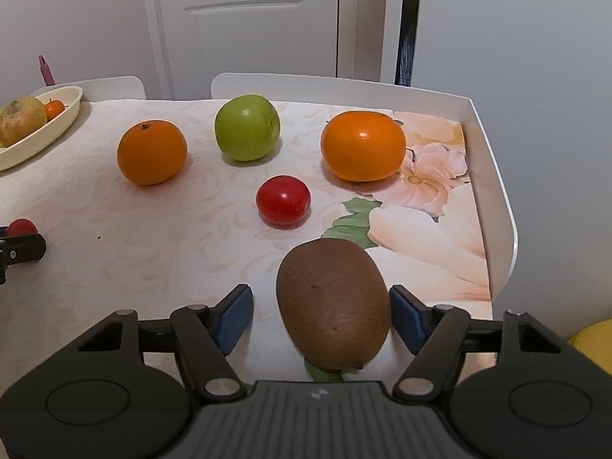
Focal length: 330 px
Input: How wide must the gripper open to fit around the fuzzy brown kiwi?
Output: 4.3 cm
